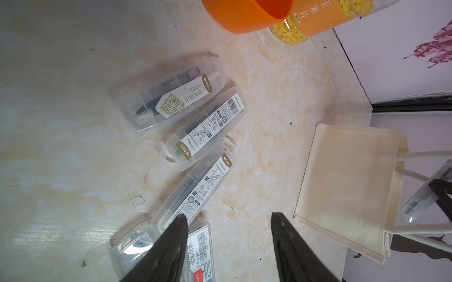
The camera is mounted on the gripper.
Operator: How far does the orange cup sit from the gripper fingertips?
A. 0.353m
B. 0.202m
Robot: B. 0.202m
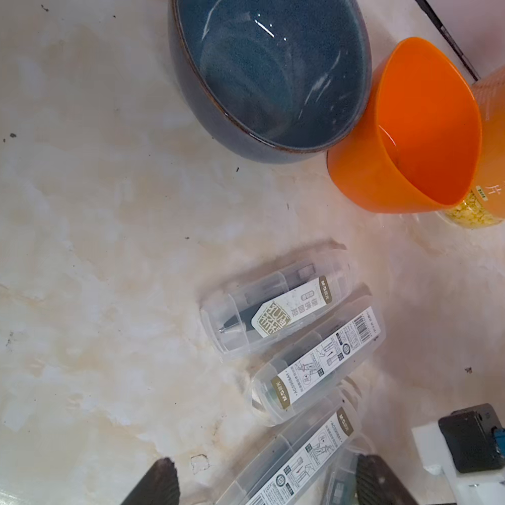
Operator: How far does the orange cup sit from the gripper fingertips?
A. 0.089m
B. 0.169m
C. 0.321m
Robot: C. 0.321m
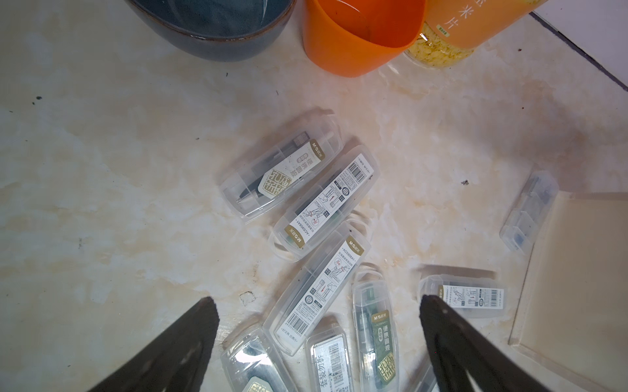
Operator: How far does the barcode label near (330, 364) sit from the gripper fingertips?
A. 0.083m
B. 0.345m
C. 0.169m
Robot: C. 0.169m
